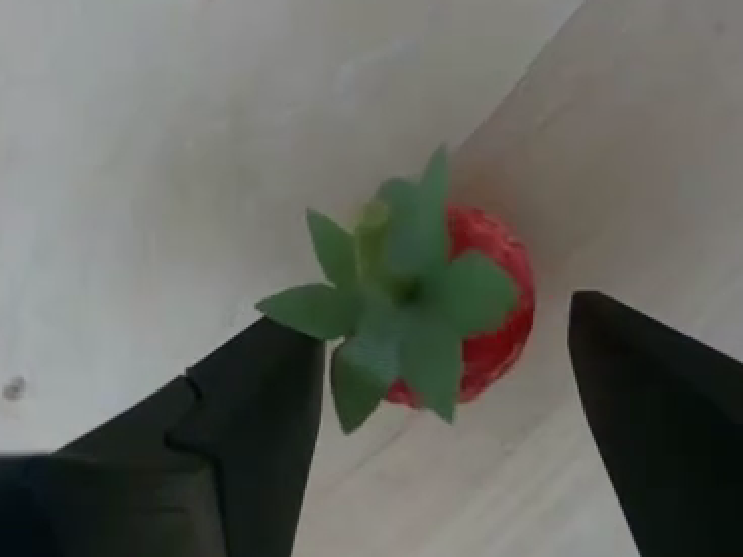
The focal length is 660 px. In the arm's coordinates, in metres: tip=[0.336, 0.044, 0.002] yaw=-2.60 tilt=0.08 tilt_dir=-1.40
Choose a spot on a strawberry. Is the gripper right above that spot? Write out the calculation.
Strawberry: pixel (439, 303)
Going straight down, the gripper lands at: (453, 326)
Offset right in the image ≈ -0.003 m
Offset up in the image ≈ 0.008 m
Image right, in the arm's axes = (cos(yaw), sin(yaw)) = (cos(-2.60), sin(-2.60)) = (-0.857, -0.516)
Image up, in the arm's axes = (-sin(yaw), cos(yaw)) = (0.516, -0.857)
Move = offset right × image right + offset up × image up = -0.003 × (-0.857, -0.516) + 0.008 × (0.516, -0.857) = (0.007, -0.005) m
New position = tip + move = (0.336, 0.044) + (0.007, -0.005) = (0.343, 0.039) m
Distance to move = √(0.007² + (-0.005)²) = 0.009 m
Lined up (within 0.02 m)? 0.009 < 0.02, so yes
